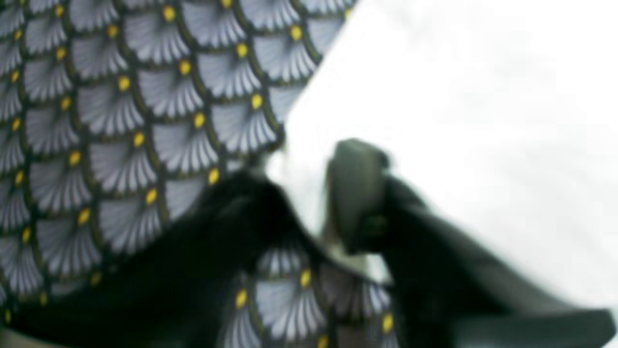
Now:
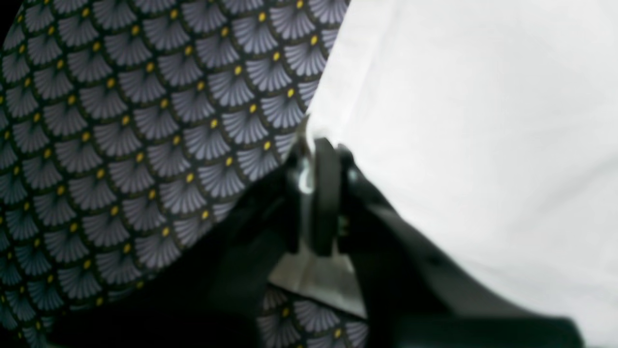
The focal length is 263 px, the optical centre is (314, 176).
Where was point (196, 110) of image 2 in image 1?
out of view
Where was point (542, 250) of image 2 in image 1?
out of view
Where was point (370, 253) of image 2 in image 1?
on the gripper
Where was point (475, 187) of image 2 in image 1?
[562, 29]
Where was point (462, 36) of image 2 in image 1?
out of view
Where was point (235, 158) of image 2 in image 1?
out of view
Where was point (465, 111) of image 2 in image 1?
out of view
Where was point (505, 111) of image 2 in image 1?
out of view
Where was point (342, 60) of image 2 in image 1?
out of view
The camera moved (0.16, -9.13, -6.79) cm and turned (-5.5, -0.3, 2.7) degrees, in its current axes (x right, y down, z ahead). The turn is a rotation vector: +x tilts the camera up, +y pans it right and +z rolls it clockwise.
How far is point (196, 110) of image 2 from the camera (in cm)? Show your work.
Same point in image 1: out of view, so can't triangulate
Depth ≈ 17.9 cm
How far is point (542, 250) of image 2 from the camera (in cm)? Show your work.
Same point in image 1: out of view, so can't triangulate
Depth ≈ 17.6 cm
